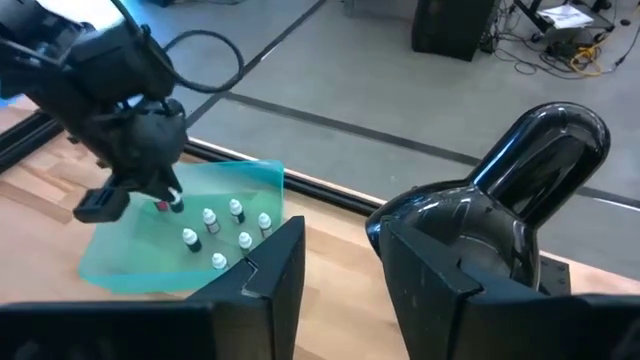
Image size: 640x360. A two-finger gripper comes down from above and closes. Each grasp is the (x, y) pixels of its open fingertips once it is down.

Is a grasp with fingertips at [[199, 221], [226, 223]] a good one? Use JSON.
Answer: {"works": true}

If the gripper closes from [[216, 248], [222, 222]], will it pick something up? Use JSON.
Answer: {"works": false, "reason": "slips"}

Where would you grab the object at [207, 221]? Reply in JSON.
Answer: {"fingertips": [[199, 228], [223, 217]]}

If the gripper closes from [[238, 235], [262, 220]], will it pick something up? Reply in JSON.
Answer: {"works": false, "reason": "misses"}

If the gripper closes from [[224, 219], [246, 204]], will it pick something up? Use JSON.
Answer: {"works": true}

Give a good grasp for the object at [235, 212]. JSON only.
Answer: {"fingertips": [[227, 220], [248, 207]]}

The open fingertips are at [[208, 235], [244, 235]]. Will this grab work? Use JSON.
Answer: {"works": false, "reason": "misses"}

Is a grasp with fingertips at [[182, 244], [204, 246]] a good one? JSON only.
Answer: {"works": true}

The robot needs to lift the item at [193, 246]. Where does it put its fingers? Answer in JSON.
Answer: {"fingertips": [[181, 243], [206, 244]]}

